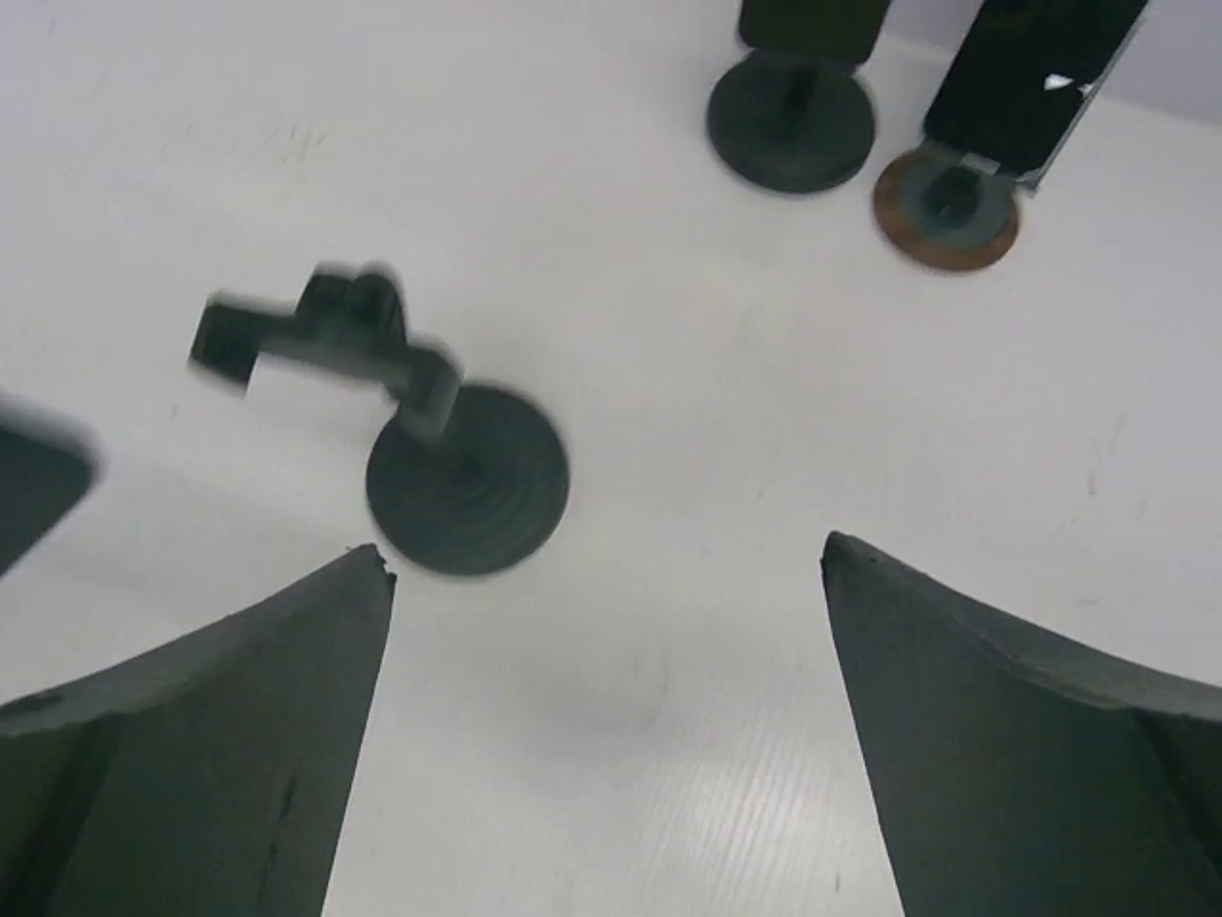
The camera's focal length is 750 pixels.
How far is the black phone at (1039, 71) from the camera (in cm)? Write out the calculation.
Physical size ≈ 7.1 cm
Opposite edges: (968, 33), (1091, 98)
Apparent size = √((1091 - 968)² + (98 - 33)²) = 139 px
Depth = focal length × physical size / apparent size = 750 × 7.1 / 139 = 38.3 cm
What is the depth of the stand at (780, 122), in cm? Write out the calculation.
Physical size ≈ 10.8 cm
Opposite edges: (709, 103), (869, 147)
Apparent size = √((869 - 709)² + (147 - 103)²) = 166 px
Depth = focal length × physical size / apparent size = 750 × 10.8 / 166 = 48.8 cm
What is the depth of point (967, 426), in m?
0.431
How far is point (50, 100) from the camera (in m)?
0.502
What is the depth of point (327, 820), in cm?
11.5
